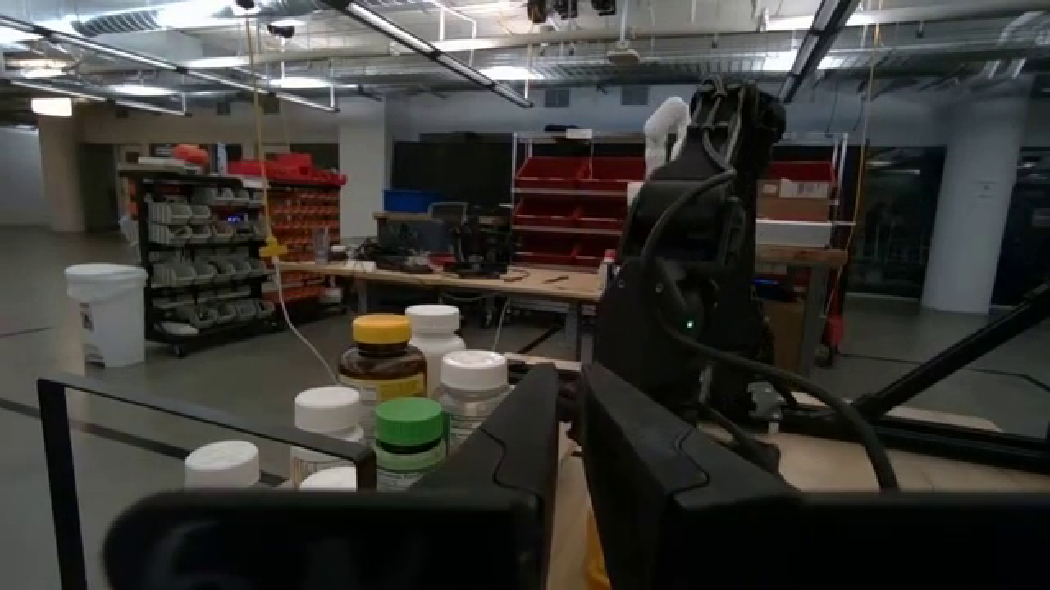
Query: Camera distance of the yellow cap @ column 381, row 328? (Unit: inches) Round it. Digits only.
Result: 17
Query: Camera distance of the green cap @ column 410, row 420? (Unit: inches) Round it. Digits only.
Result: 13
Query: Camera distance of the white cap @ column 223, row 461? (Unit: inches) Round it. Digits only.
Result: 12
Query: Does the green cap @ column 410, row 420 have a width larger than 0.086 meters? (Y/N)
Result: N
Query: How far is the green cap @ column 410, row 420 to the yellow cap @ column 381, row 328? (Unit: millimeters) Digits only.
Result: 116
